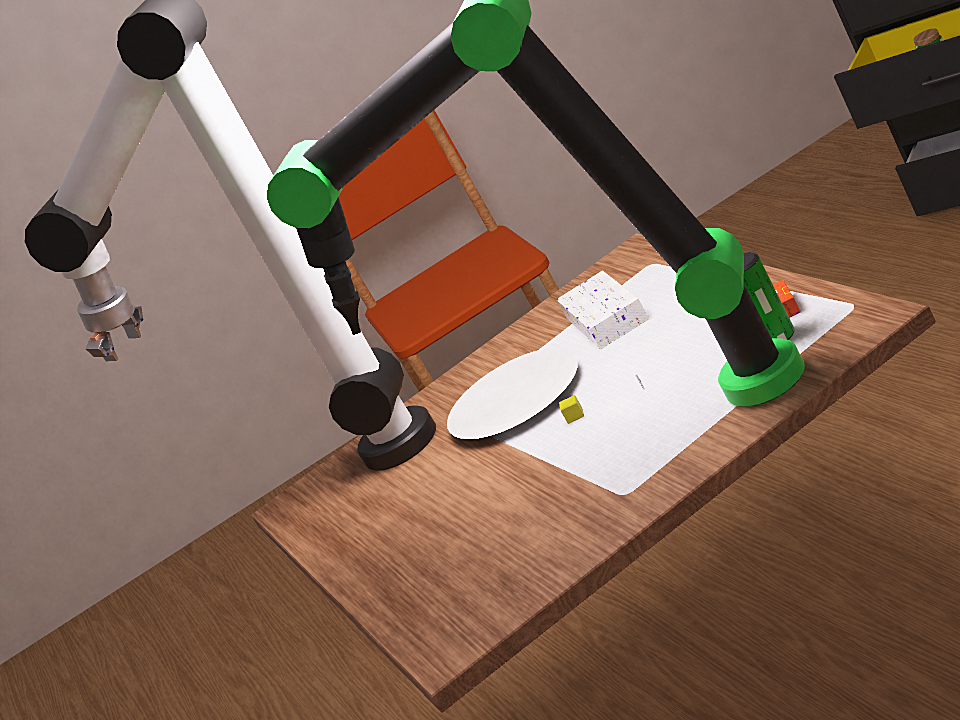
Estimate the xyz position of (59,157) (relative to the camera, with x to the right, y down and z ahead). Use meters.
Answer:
(-1.127, -0.543, 4.383)

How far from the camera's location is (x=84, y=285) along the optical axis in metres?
2.555

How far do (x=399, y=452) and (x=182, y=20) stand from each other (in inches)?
29.36

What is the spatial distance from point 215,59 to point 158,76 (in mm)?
2137

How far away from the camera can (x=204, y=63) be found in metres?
2.372

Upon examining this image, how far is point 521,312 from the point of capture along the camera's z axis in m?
4.874

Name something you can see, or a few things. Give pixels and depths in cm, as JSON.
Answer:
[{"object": "block", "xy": [571, 409], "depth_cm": 242.3}, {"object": "box", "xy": [602, 309], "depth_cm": 261.4}]

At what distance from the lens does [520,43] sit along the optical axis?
6.581ft

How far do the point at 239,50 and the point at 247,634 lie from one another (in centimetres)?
156.3

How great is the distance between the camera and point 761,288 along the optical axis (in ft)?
7.461

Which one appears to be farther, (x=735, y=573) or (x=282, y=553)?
(x=282, y=553)

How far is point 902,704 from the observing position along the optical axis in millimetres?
2758

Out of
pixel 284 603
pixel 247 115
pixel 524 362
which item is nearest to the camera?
pixel 524 362

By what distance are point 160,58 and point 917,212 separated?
96.14 inches

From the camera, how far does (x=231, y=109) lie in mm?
2404

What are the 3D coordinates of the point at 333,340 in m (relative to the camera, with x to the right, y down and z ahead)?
(-0.228, -0.030, 2.540)

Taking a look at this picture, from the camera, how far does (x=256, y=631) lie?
412.6 centimetres

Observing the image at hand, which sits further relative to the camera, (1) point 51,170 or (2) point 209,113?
(1) point 51,170
